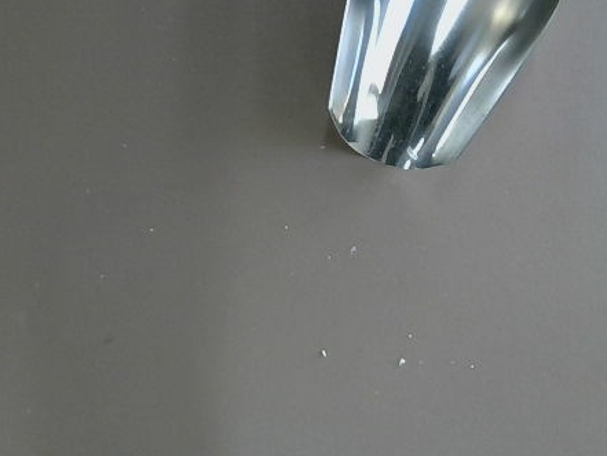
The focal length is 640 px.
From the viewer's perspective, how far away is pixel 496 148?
324mm

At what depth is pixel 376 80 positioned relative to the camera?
30.3 cm

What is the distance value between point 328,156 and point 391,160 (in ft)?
0.107

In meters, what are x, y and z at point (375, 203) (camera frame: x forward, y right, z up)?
(0.325, 0.037, 0.013)

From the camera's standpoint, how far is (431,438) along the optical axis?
1.090 ft

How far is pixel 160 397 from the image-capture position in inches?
12.97

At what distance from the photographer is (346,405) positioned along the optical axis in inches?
13.02

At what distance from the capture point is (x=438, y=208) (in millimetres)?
326

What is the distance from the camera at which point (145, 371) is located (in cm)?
32.9

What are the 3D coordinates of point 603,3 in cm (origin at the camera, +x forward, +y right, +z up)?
(32.0, 15.9, 11.9)

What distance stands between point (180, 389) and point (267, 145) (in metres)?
0.130

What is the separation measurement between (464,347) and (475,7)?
6.78 inches

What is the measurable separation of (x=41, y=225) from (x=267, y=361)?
5.13 inches

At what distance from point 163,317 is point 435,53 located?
0.187 meters

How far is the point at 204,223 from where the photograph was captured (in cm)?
32.5

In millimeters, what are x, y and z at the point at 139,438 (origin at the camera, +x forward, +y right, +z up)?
(330, -81, -104)

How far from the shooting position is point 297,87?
322 mm

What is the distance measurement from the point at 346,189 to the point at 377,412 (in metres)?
0.116
